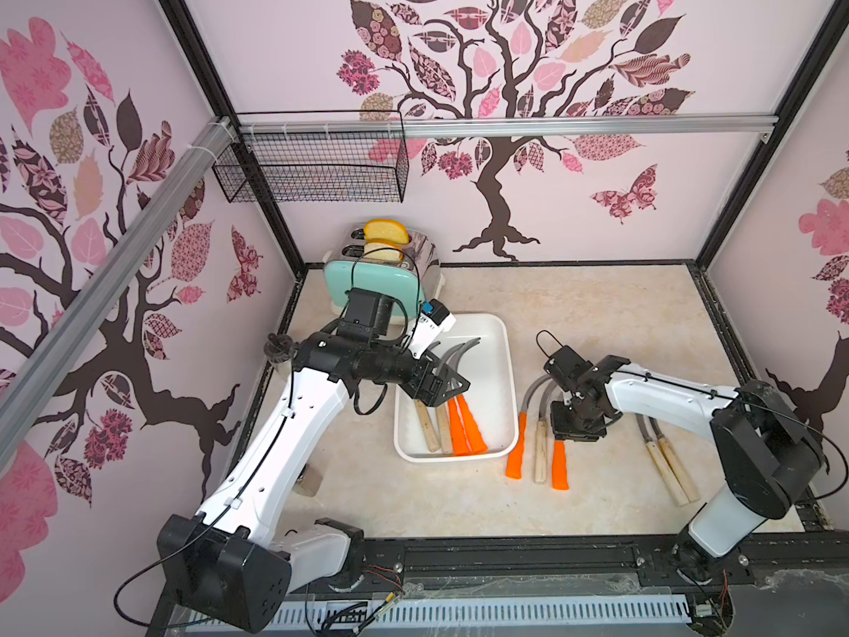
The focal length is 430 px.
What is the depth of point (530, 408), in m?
0.95
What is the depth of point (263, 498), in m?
0.41
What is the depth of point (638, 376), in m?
0.62
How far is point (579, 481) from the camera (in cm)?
84.7
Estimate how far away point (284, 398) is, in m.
0.48
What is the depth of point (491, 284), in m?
1.21
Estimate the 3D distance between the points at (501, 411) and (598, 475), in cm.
23.6
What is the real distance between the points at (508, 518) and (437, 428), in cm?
22.7
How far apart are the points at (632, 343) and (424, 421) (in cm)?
54.5
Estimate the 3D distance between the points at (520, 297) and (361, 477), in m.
0.59
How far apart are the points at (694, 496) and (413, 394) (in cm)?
58.9
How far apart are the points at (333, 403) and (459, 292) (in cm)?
70.4
